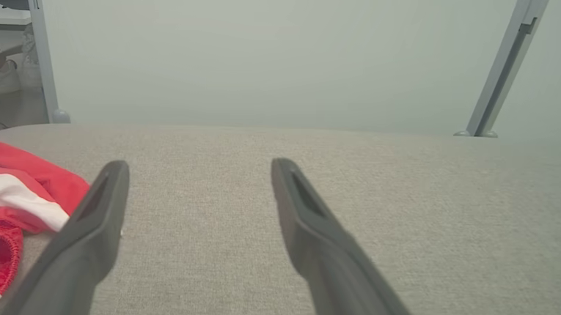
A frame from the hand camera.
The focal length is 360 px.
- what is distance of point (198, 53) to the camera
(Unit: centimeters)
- 73.1cm from the camera.
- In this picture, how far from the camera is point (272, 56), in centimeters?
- Around 76.2cm.
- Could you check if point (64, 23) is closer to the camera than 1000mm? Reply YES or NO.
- YES
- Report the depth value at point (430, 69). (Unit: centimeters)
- Roughly 84.3cm from the viewpoint.
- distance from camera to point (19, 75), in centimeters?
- 146.3cm, roughly.
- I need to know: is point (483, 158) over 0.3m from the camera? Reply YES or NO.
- YES
